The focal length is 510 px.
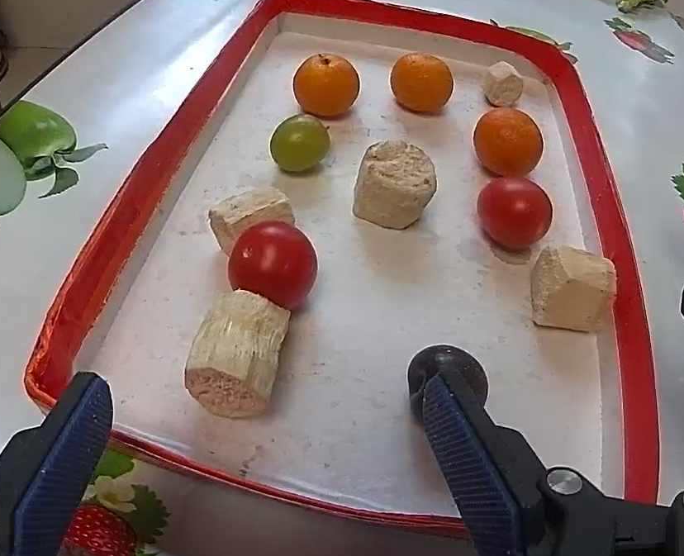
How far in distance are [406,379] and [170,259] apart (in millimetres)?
104

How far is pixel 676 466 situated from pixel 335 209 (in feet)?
0.620

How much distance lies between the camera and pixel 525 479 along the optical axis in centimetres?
7.8

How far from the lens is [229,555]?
0.133 metres

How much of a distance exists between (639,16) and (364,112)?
0.448 m

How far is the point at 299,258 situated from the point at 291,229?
0.038 ft

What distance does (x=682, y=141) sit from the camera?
0.307 metres

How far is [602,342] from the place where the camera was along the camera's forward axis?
0.195 meters

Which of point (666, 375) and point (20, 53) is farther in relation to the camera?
point (20, 53)

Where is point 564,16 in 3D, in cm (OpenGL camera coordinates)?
(22.6, 24.4, -41.5)

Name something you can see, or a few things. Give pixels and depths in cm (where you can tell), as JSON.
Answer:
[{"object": "green fruit", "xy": [300, 144], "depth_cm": 22.3}, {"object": "red-rimmed white tray", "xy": [628, 308], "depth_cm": 18.3}, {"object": "dark plum", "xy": [440, 361]}]

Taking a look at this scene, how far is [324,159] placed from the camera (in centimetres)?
24.5

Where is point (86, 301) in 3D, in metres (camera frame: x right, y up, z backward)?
(-0.089, -0.009, -0.162)

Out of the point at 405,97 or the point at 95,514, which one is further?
the point at 405,97

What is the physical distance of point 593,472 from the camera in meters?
0.164

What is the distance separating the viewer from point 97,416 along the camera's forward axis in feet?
0.314

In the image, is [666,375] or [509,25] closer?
[666,375]

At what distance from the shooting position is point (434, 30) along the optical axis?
31.1 centimetres
